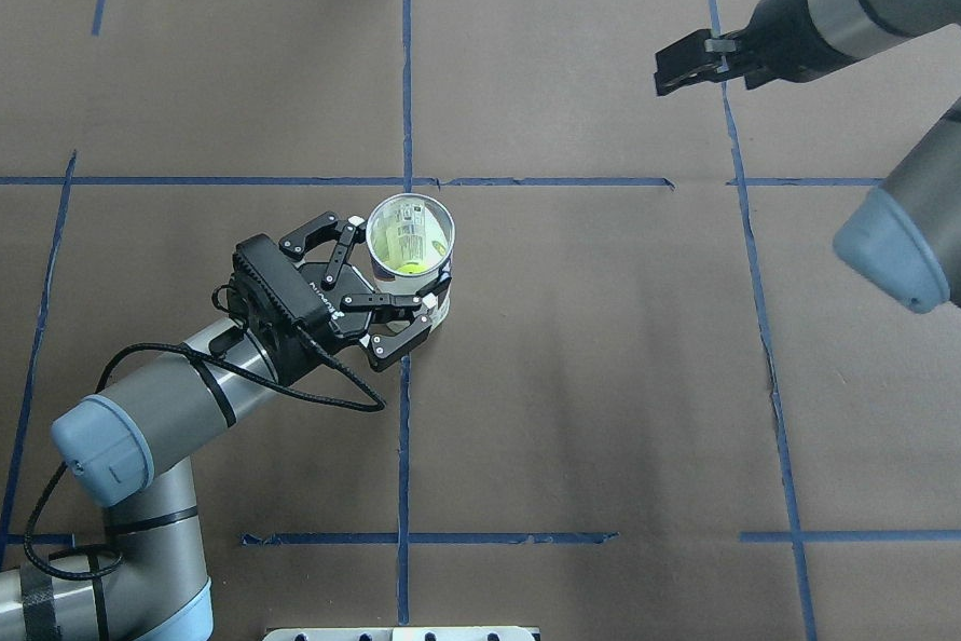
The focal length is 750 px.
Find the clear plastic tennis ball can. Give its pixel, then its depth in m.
(410, 230), 0.714 m
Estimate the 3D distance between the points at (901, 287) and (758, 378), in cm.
38.2
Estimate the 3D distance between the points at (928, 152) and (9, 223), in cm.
88.8
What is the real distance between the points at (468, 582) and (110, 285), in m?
0.503
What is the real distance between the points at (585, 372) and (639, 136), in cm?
30.7
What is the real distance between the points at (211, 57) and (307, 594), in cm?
64.5
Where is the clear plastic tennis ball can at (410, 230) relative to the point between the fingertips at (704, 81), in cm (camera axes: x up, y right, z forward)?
-13.4, -26.9, 2.6
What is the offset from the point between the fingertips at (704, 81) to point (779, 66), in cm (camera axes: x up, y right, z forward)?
-2.2, 0.5, -13.3
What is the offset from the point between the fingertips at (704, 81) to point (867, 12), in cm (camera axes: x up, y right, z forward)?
-1.2, 2.0, -21.9
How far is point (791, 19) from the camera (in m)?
0.523
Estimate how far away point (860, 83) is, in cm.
94.8
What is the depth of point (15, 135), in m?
0.916
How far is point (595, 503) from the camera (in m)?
0.768
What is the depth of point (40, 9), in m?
0.979
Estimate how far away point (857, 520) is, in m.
0.764
